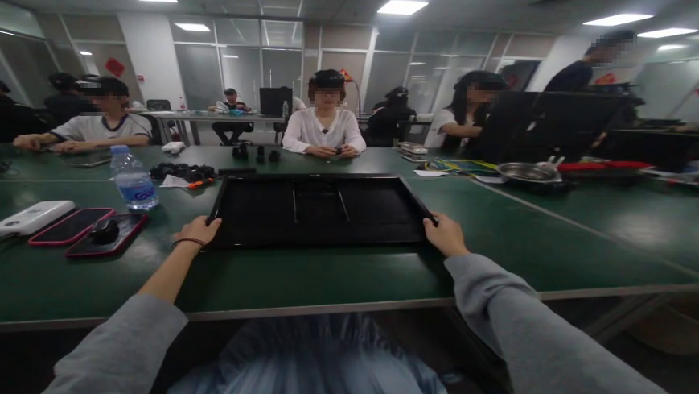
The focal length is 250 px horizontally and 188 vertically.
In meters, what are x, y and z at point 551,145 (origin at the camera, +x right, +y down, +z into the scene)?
(0.934, -0.325, 1.401)

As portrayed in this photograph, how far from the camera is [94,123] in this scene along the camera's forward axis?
1378 mm

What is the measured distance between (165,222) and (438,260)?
1.936 ft

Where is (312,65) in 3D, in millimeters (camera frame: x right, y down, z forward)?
(-842, -3804, 5474)

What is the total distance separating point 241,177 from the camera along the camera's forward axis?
23.88 inches

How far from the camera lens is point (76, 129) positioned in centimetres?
135.1

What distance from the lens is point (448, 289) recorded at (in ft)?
1.407

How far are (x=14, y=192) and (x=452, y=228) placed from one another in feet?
4.873

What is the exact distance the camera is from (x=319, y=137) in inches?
61.23

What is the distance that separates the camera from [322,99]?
1297mm

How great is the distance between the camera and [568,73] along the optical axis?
2.651 meters

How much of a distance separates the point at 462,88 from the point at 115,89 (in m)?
2.204

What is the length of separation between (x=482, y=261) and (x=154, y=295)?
0.454 metres

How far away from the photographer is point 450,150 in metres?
1.979

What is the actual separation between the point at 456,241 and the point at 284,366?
0.428 m

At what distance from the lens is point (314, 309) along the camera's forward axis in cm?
31.3

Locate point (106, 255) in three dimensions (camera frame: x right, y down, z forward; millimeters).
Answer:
(-427, 136, 364)

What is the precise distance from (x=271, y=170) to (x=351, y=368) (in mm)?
944
